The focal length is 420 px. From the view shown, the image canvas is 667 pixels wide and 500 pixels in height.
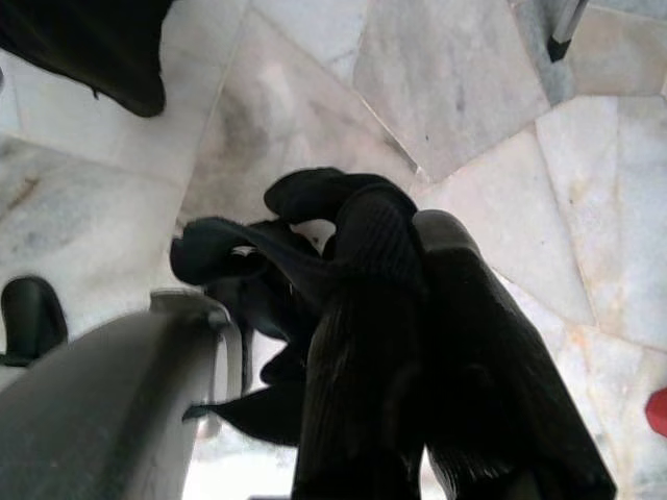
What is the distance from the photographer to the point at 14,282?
56.9cm

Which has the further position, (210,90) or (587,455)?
(210,90)

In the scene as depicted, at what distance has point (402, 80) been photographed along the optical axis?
2.130 feet

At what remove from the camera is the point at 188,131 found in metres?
0.617

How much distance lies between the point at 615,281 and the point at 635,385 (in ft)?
0.634

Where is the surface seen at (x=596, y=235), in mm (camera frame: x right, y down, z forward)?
(436, -19, 705)

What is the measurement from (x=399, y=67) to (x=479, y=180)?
217 mm

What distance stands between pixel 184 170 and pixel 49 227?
0.661ft

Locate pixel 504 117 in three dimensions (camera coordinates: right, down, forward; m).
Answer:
(0.268, -0.205, 0.668)

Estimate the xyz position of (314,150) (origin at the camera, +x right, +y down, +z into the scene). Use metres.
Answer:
(-0.032, -0.146, 0.641)

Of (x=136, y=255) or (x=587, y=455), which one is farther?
(x=136, y=255)

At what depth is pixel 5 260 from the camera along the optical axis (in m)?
0.581

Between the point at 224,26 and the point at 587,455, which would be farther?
the point at 224,26

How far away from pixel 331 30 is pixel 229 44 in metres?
0.152

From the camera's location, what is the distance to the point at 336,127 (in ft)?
2.119

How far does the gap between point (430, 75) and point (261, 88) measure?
26.0cm

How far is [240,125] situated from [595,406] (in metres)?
0.760

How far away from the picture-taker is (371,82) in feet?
2.122

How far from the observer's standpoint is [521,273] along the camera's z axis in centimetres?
69.1

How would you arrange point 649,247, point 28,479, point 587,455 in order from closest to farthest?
point 587,455 < point 28,479 < point 649,247

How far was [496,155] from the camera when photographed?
674mm

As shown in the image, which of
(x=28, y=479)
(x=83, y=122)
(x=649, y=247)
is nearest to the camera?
(x=28, y=479)

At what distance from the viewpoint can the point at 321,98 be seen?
640mm
